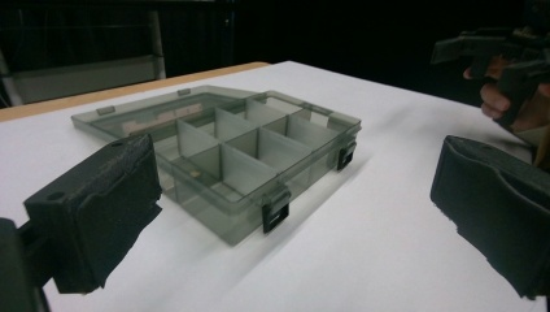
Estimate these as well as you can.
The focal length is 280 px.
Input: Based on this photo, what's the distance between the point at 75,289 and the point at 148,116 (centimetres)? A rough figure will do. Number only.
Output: 33
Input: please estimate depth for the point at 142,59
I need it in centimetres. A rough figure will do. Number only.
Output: 183
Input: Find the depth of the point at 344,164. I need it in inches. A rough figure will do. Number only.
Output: 11
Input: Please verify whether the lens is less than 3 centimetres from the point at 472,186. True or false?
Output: False
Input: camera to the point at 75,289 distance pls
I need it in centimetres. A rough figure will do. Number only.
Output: 6
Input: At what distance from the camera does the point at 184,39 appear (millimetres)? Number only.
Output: 2456
